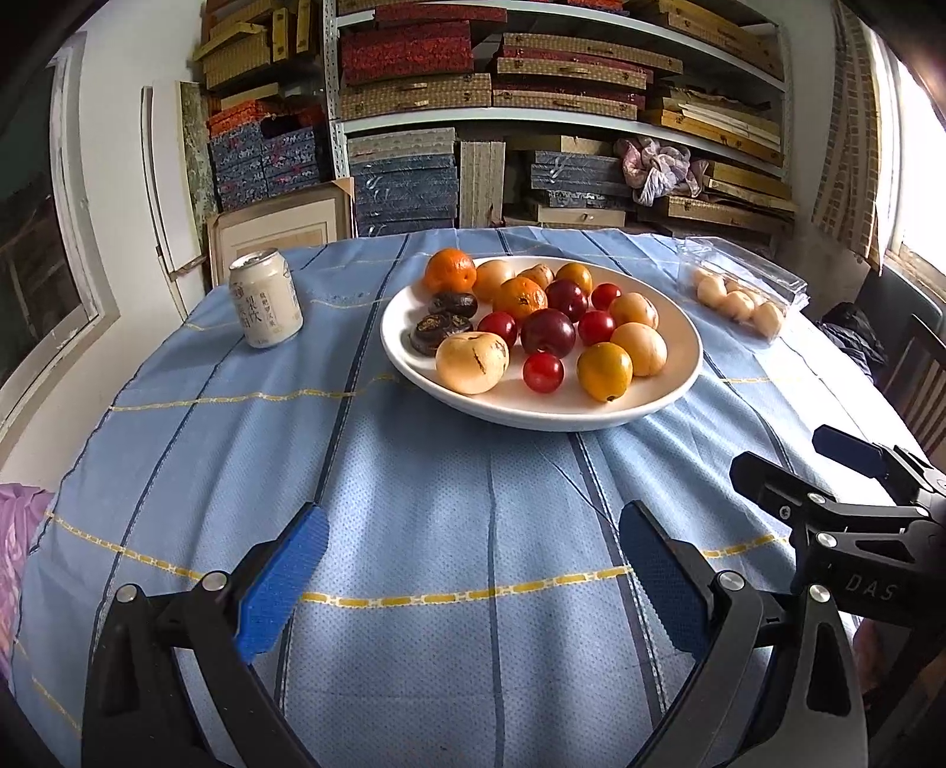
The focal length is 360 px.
(1) The cherry tomato seen at [543, 371] — how wide is it in reality?
Solution: 0.027 m.
(2) How distant is the orange fruit seen at [451, 270] from the cherry tomato seen at [543, 371]?
Solution: 0.139 m.
(3) Pick the farther one: the cherry tomato seen at [543, 371] or the orange fruit seen at [451, 270].
Solution: The orange fruit.
